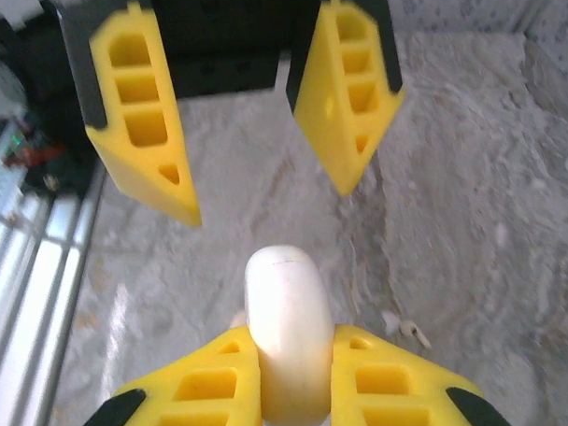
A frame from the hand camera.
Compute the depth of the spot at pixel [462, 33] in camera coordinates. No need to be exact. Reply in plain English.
The camera is separated from the spot at pixel [462, 33] by 67 cm.
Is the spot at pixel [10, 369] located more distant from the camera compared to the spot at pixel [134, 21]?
yes
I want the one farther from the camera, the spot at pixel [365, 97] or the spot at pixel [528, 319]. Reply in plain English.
In this photo, of the spot at pixel [365, 97] and the spot at pixel [528, 319], the more distant one is the spot at pixel [528, 319].
